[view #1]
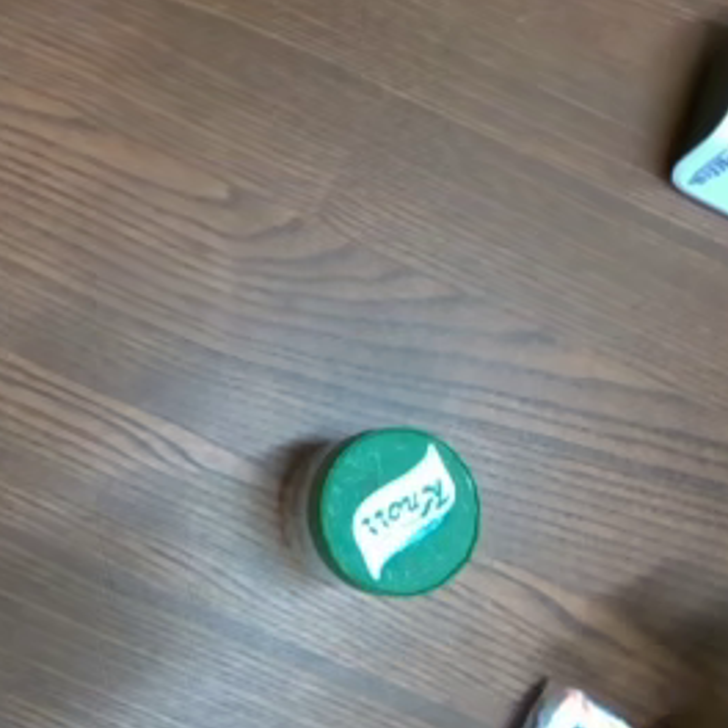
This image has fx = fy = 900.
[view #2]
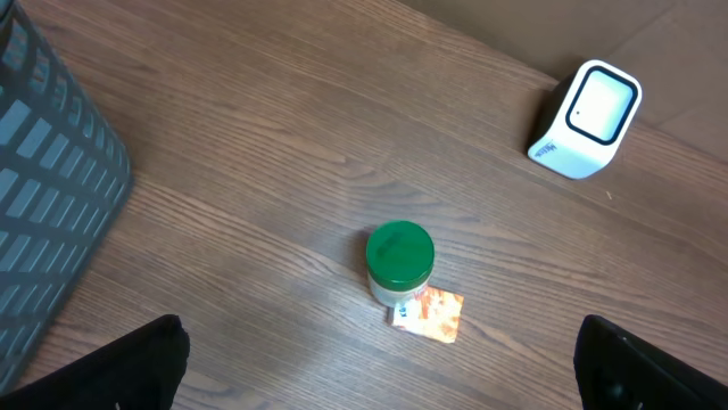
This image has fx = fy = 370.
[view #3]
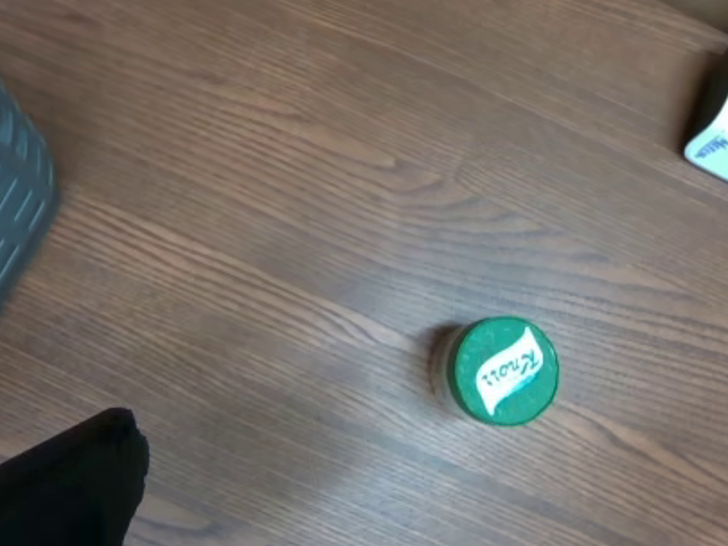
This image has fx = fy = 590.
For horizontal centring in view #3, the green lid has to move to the left.
